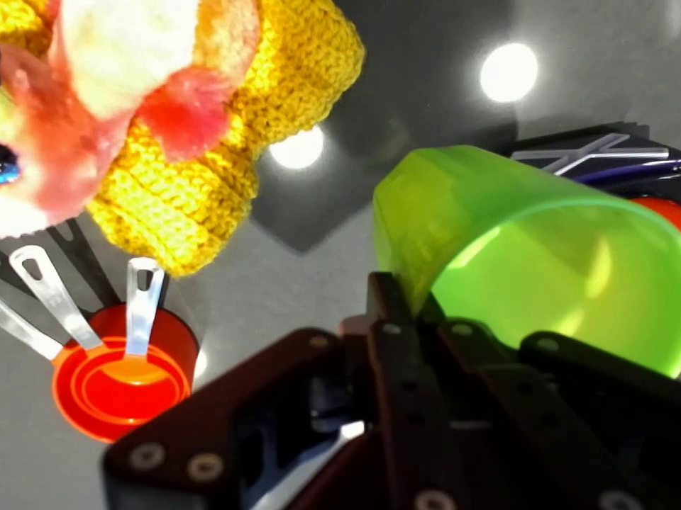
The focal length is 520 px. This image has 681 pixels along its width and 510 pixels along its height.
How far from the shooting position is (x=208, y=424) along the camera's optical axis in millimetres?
91

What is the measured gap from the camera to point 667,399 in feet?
0.35

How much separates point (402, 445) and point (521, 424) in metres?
0.02

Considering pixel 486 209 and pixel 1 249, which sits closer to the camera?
pixel 486 209

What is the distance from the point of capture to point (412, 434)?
8.5 centimetres

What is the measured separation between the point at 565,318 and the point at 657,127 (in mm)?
210

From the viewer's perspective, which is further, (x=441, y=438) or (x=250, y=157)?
(x=250, y=157)

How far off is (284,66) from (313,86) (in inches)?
0.72

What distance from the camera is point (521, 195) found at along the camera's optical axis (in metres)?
0.15

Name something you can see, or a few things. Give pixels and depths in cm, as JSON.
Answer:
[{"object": "yellow-green cup", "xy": [543, 258], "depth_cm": 21.3}, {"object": "red measuring cups", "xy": [128, 383], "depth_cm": 35.6}]

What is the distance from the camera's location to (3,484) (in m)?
0.41

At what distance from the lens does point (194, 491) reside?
0.269ft

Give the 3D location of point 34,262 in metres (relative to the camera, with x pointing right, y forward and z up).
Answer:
(-0.170, 0.279, -0.004)

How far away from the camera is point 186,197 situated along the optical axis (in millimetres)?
258

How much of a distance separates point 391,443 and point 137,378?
1.040ft

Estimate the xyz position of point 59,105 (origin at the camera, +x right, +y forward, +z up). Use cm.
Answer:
(-10.5, 18.8, 5.6)

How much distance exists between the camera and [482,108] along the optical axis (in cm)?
32.4

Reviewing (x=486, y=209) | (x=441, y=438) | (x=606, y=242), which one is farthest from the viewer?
(x=606, y=242)
